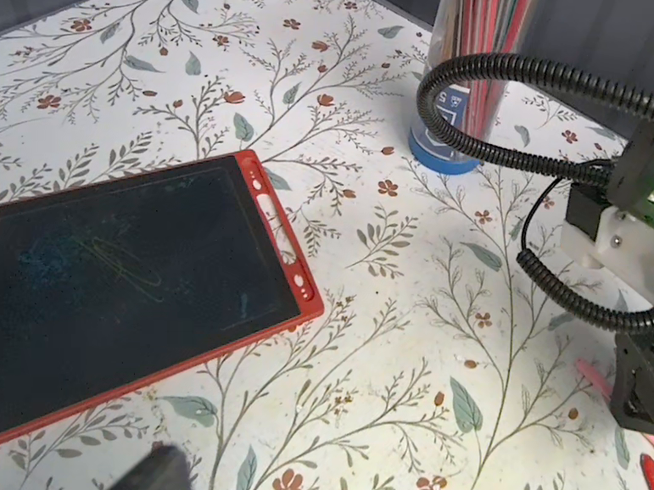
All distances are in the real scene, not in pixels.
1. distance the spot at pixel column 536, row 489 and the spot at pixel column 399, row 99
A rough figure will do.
0.32 m
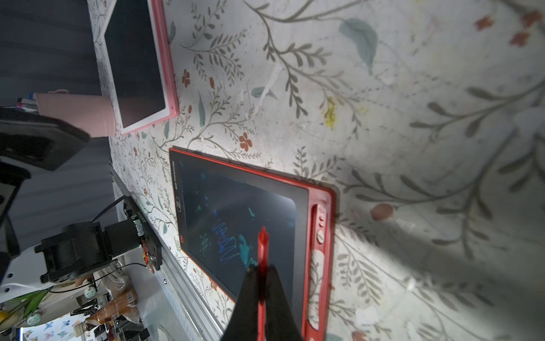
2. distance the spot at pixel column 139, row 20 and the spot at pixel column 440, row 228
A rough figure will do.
0.34 m
